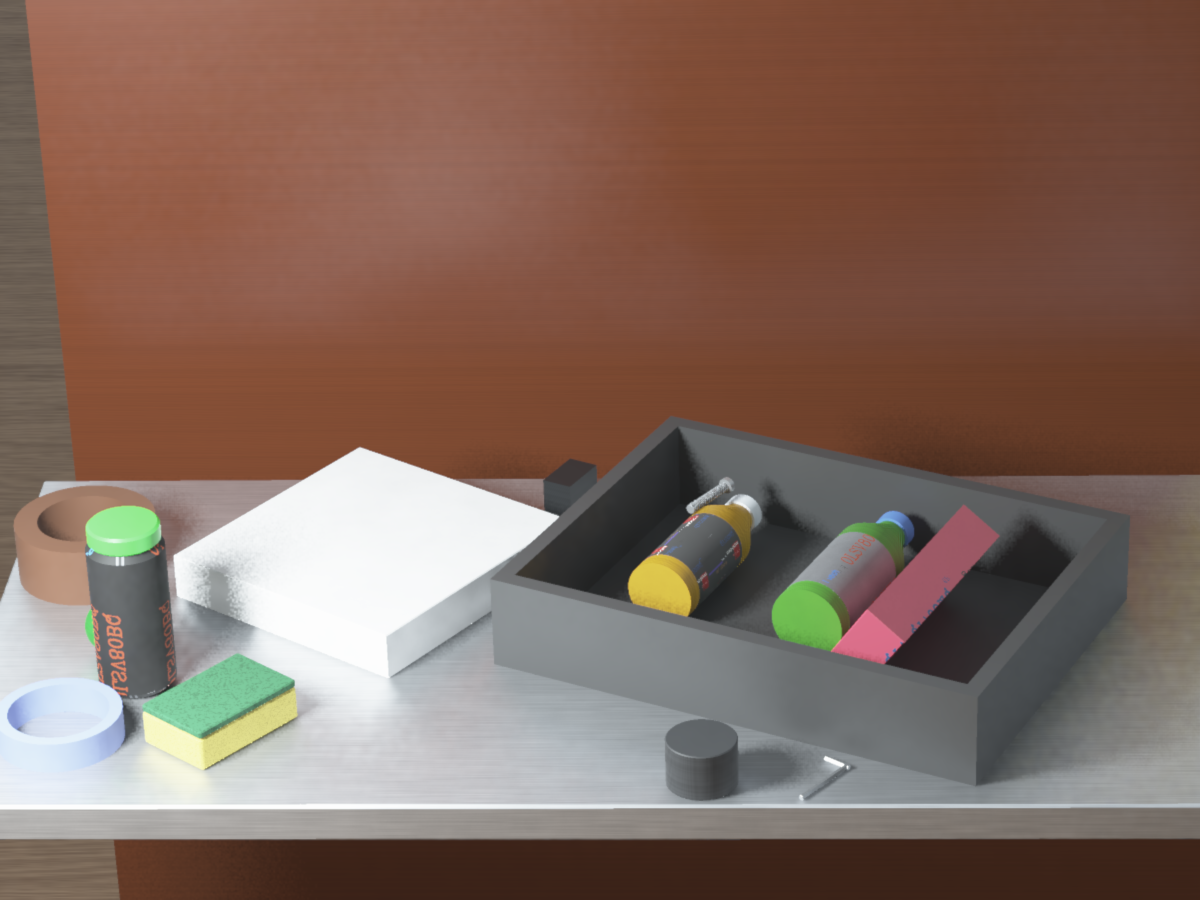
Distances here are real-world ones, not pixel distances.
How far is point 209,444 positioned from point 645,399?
39.2cm

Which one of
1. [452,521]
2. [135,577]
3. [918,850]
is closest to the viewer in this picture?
[135,577]

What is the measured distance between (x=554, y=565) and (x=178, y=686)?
31.2cm

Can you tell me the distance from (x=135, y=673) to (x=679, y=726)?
0.425 m

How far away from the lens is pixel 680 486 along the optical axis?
309.6 centimetres

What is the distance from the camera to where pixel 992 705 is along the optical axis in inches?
106.87

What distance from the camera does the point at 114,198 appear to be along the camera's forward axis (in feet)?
10.642

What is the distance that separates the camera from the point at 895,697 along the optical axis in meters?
2.717

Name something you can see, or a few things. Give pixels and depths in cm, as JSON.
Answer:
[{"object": "jar", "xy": [130, 601], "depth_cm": 281.4}]

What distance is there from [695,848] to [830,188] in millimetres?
684

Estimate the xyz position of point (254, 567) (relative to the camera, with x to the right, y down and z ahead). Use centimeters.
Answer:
(-27.1, 9.2, 295.6)

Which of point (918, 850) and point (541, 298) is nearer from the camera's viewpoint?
point (541, 298)

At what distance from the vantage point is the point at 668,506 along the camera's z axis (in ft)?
10.121

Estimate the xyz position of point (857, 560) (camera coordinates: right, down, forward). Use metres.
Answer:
(0.198, 0.085, 2.891)

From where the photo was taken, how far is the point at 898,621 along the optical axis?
2.775 metres

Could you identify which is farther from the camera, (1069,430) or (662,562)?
(1069,430)

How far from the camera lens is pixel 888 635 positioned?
9.075ft

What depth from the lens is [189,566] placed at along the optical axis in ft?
9.748
